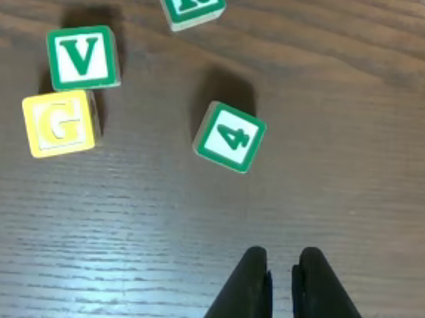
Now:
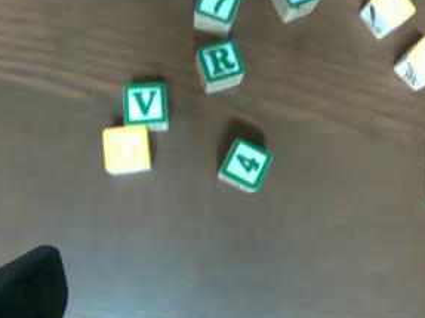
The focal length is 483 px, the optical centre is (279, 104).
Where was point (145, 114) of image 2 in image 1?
[83, 73]
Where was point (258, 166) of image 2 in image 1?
[247, 140]
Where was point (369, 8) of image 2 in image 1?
out of view
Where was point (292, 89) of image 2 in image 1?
[291, 23]
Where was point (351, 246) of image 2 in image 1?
[364, 225]
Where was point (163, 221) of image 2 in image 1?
[122, 207]
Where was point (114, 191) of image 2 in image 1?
[52, 172]
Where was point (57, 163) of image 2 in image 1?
out of view
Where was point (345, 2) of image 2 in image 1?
out of view
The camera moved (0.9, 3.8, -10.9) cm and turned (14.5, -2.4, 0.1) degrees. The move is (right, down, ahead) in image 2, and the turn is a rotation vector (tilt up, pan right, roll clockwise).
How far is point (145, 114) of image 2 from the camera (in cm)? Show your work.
In image 1: (83, 73)
Lens distortion: small
Without the rotation = (83, 73) rotated by (-14.5, 2.4, -0.1) degrees = (103, 196)
Disparity in y = 196 - 114 = 82 px
Pixels from centre = 196 - 104 = 92 px
Depth = (focal length × move down - pixels from centre × move ahead) / disparity = (483 × 3.8 - 92 × (-10.9)) / 82 = (1835.4 - (-1002.8)) / 82 = 2838.2 / 82 = 34.6 cm
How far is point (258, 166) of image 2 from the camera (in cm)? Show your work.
In image 1: (247, 140)
Lens distortion: small
Without the rotation = (247, 140) rotated by (-14.5, 2.4, -0.1) degrees = (266, 268)
Disparity in y = 268 - 166 = 102 px
Pixels from centre = 268 - 104 = 164 px
Depth = (focal length × move down - pixels from centre × move ahead) / disparity = (483 × 3.8 - 164 × (-10.9)) / 102 = (1835.4 - (-1787.6)) / 102 = 3623 / 102 = 35.5 cm
